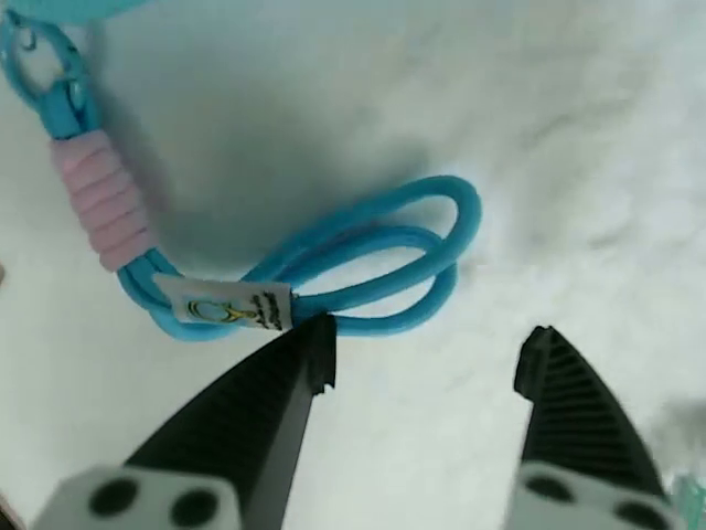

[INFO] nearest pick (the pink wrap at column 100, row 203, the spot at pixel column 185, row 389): the pink wrap at column 100, row 203
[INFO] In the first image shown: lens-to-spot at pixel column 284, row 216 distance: 5.3 in
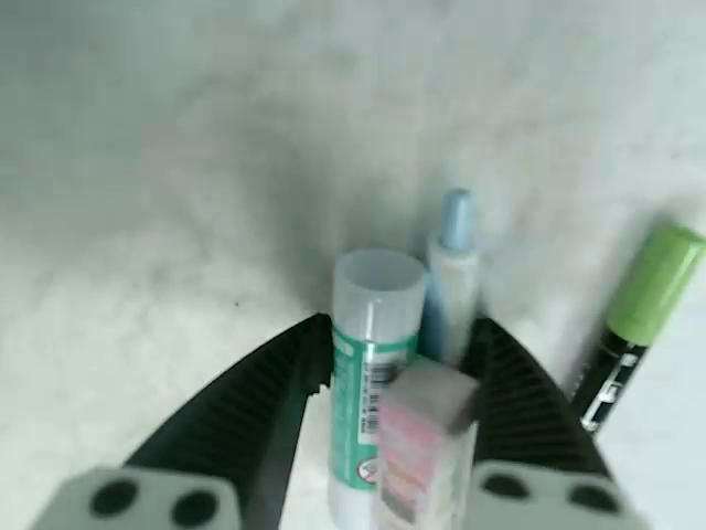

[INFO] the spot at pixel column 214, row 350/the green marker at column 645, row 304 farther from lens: the spot at pixel column 214, row 350
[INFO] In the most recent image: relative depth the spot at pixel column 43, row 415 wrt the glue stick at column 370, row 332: 1.9 in
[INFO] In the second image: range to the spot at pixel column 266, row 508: 3.6 in
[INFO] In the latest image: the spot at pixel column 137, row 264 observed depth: 5.0 in
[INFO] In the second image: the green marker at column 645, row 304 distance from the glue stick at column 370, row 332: 2.5 in
